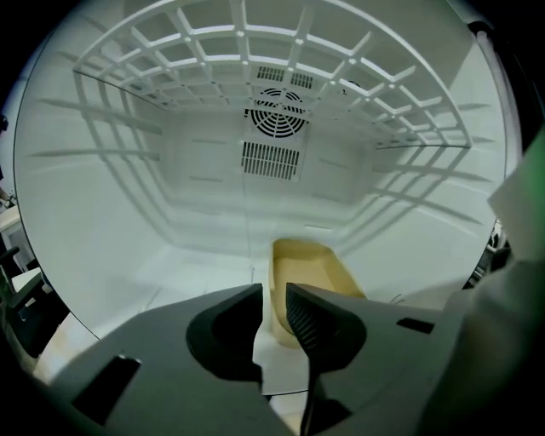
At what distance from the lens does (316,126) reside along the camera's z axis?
17.8 centimetres

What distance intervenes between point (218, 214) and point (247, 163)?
103 millimetres

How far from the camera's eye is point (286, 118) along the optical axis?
16.3 cm

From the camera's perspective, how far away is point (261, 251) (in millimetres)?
255

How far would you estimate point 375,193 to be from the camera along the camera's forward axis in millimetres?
182

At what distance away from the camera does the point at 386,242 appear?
6.05 inches

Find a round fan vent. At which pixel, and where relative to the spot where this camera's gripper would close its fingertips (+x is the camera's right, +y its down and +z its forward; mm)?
[278, 117], offset (0, -205, 53)

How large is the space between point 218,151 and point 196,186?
7.2 cm

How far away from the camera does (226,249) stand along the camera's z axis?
0.806 feet

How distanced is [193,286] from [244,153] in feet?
0.729

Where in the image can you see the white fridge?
(102, 213)

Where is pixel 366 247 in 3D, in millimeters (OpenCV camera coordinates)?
(160, 49, 191)

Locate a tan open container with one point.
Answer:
(317, 267)

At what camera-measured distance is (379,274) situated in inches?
6.09

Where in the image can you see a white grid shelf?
(213, 51)

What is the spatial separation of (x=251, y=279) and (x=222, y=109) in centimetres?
28.2

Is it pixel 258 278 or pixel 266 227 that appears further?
pixel 266 227

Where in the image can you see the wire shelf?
(255, 60)

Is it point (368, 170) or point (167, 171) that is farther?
point (368, 170)

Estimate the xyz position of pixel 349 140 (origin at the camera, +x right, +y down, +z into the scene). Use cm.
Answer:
(13.5, -14.1, 18.8)

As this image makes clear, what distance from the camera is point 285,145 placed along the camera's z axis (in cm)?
18.9
